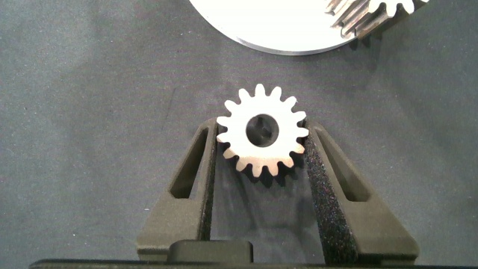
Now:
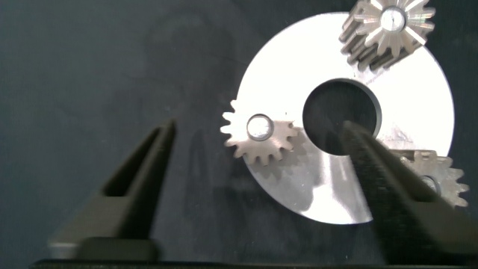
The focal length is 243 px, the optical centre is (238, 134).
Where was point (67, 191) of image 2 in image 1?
out of view
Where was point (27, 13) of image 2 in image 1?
out of view
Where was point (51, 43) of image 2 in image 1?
out of view
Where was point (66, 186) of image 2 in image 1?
out of view
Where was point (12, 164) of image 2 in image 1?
out of view
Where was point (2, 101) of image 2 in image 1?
out of view
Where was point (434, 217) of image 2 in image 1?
on the gripper
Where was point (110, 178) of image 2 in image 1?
on the gripper
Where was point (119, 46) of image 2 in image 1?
out of view
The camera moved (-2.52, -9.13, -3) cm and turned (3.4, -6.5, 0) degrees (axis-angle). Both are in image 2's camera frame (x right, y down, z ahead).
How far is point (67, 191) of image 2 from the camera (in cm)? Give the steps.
In image 1: out of view, so can't triangulate
Depth ≈ 18.0 cm
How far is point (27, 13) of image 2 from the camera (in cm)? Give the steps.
In image 1: out of view, so can't triangulate
Depth ≈ 18.9 cm
